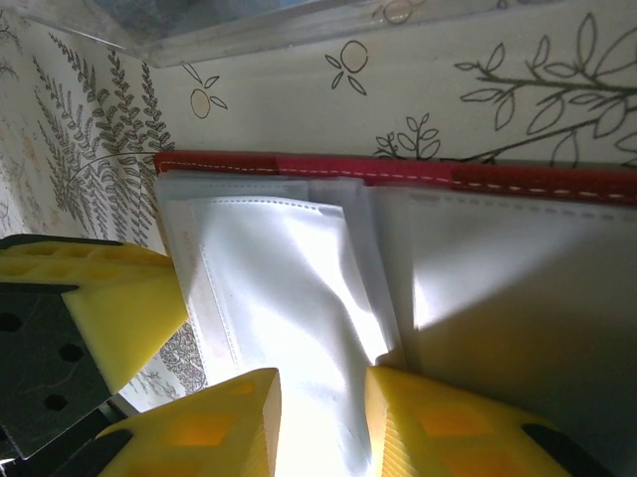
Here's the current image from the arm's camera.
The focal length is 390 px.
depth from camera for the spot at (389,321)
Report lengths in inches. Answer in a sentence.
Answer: The spot at (389,321) lies at roughly 3.2 in from the camera.
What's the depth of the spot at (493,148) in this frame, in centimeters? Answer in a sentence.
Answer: The z-distance from the camera to the spot at (493,148) is 6.2 cm.
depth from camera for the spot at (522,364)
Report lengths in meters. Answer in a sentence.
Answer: Relative to the camera, the spot at (522,364) sits at a depth of 0.069 m.
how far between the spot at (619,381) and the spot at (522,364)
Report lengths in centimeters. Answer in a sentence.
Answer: The straight-line distance between the spot at (619,381) and the spot at (522,364) is 1.4 cm.
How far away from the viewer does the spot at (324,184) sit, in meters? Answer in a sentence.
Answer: Looking through the camera, the spot at (324,184) is about 0.080 m away.
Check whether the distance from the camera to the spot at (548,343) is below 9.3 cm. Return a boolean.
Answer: True
